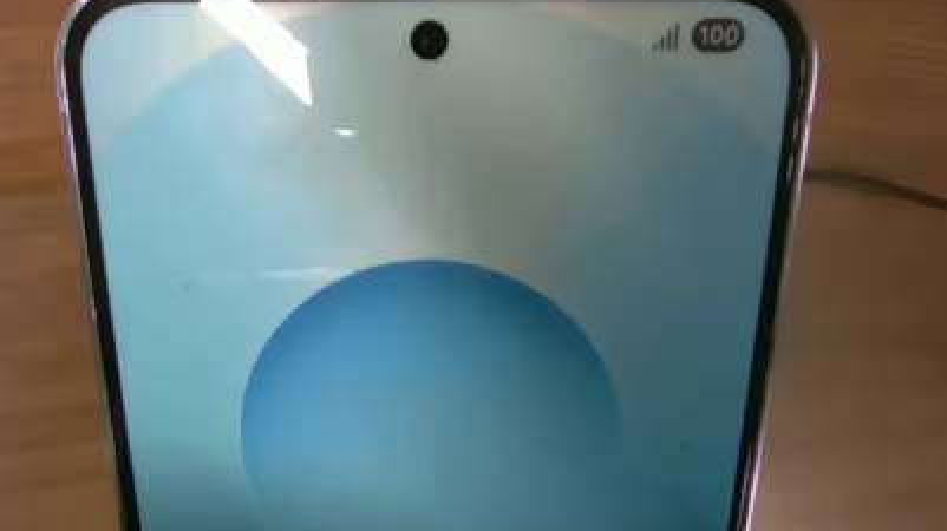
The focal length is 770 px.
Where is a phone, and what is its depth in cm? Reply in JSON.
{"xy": [438, 178], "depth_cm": 7.5}
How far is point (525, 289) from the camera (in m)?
0.079
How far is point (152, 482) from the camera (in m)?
0.085
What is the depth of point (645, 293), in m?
0.079
